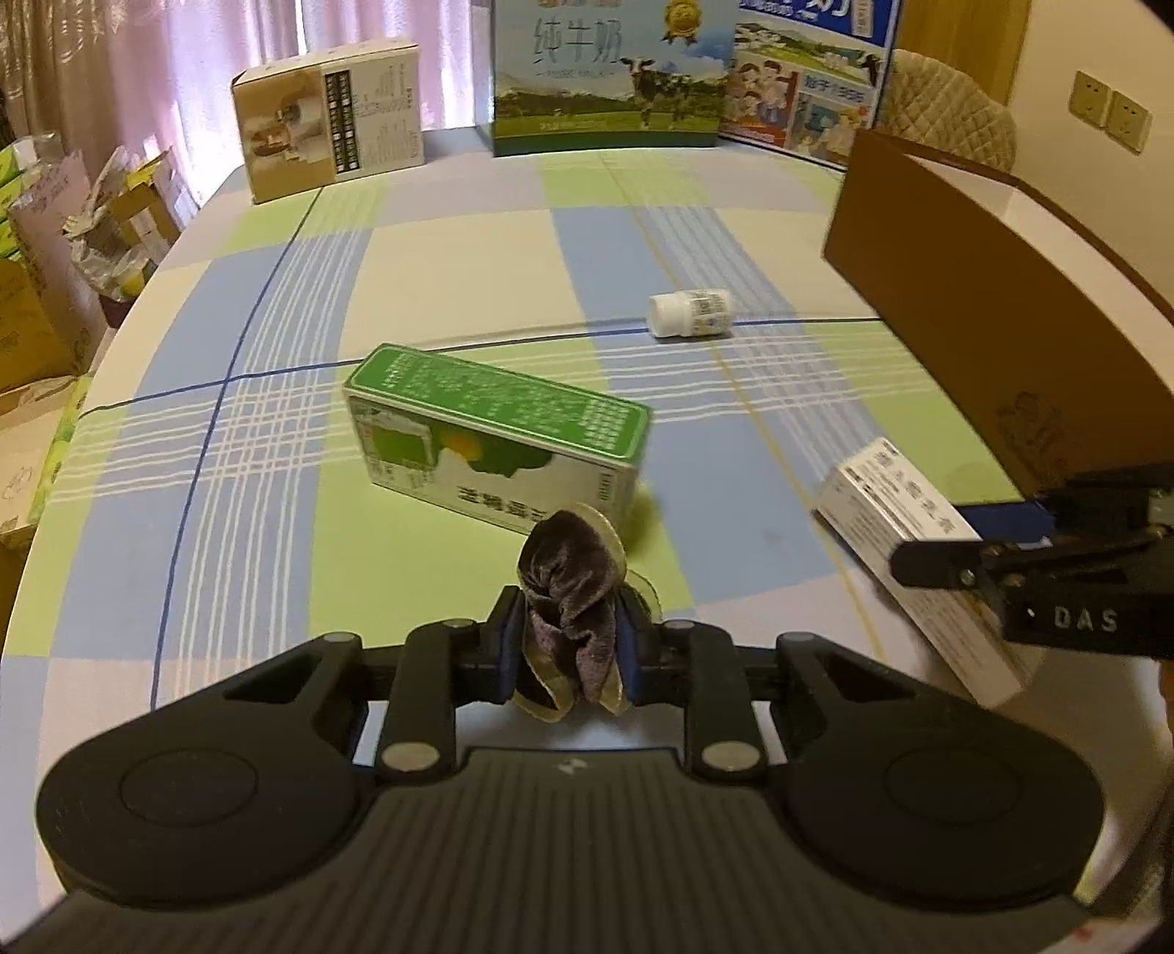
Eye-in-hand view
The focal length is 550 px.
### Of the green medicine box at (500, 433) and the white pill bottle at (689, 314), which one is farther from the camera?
The white pill bottle

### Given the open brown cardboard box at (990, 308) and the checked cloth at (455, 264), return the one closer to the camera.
The open brown cardboard box

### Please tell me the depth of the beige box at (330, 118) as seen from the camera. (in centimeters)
40.2 centimeters

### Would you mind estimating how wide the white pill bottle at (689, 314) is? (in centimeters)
2.7 centimeters

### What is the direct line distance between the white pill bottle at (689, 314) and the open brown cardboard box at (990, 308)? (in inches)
7.4 inches

